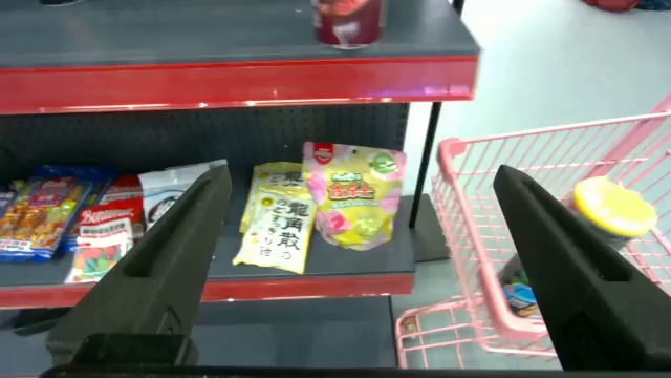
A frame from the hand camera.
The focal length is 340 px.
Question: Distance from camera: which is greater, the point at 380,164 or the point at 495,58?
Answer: The farther one is the point at 495,58.

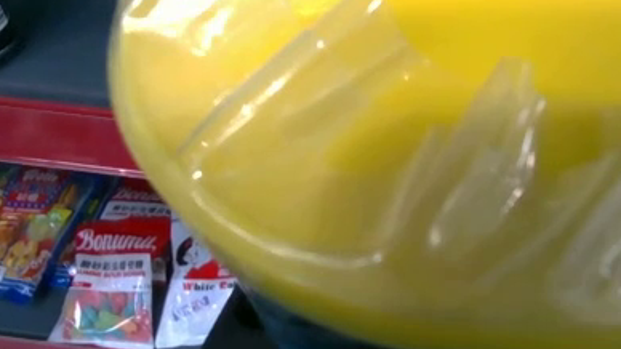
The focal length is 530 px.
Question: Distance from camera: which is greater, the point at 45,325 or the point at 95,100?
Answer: The farther one is the point at 45,325.

